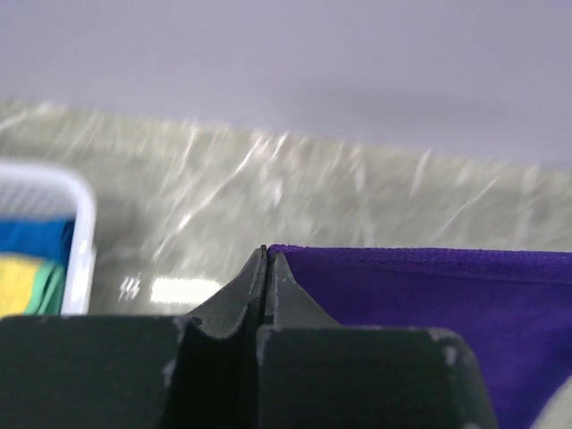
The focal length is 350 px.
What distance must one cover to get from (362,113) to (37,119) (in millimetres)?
350

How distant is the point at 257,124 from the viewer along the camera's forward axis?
1.330ft

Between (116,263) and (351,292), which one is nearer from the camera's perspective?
(351,292)

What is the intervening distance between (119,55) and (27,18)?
0.212 feet

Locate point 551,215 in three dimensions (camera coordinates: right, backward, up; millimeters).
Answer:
(342, -443, 1)

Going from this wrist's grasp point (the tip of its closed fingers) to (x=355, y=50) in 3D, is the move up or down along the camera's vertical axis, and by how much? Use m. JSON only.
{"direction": "up", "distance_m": 0.147}

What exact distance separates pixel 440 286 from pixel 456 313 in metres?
0.03

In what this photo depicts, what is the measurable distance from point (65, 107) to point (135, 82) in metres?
0.11

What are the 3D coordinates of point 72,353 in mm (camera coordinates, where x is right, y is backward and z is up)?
(-19, -32, -13)

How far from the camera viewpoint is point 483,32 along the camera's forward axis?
242 mm

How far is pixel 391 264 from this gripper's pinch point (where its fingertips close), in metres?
0.08

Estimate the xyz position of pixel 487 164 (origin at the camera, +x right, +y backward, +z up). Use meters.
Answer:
(0.260, -0.445, 0.068)

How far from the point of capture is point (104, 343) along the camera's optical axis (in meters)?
0.03

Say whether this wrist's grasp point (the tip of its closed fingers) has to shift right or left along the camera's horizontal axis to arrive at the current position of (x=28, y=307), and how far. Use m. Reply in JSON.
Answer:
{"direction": "left", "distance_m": 0.190}

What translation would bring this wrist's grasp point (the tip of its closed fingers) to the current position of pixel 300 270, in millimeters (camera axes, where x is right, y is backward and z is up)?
(14, -33, -10)

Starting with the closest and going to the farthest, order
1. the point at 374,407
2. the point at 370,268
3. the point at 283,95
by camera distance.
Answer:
the point at 374,407 → the point at 370,268 → the point at 283,95

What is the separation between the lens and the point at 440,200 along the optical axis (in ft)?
1.39

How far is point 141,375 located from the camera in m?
0.03

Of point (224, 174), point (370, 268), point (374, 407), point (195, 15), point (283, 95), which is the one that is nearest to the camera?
point (374, 407)

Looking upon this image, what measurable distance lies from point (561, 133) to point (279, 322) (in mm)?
439

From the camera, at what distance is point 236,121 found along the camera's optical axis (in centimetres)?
40.3

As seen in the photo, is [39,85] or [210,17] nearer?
[210,17]

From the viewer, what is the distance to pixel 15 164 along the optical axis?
26.4cm

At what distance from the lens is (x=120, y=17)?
0.25m

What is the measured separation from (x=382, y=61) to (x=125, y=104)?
10.63 inches

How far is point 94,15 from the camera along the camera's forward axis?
254mm
